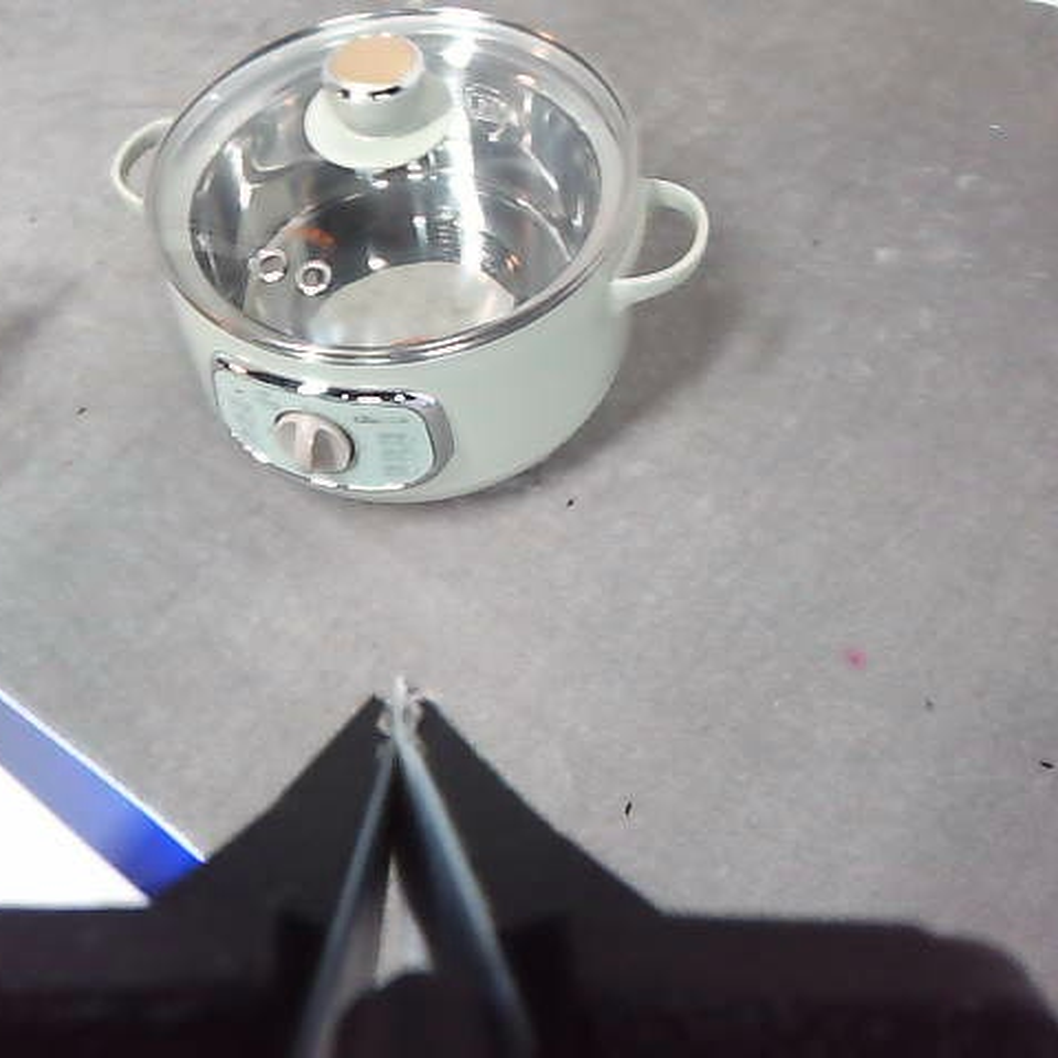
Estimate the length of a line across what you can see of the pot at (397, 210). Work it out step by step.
Physical size ≈ 24.4 cm
Edge pixels: (204, 385), (622, 106)
Size in the image = sqrt((622 - 204)^2 + (385 - 106)^2) = 503 px
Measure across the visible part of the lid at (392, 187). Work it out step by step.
Physical size ≈ 23.3 cm
Edge pixels: (151, 208), (634, 166)
Size in the image = sqrt((634 - 151)^2 + (208 - 166)^2) = 485 px
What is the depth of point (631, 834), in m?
0.448
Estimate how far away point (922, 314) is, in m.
0.572
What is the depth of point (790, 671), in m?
0.477
